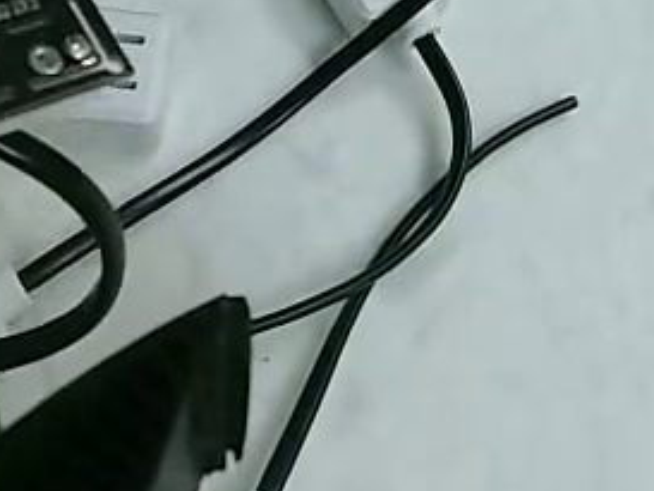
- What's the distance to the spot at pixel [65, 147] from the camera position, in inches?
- 10.3 in
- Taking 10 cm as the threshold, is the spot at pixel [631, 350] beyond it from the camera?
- Yep
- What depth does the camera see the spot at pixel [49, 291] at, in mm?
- 250 mm
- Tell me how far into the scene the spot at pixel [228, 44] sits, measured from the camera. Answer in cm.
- 27.4 cm
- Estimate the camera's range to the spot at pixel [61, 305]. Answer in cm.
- 24.9 cm
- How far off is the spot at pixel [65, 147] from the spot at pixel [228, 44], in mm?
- 49 mm
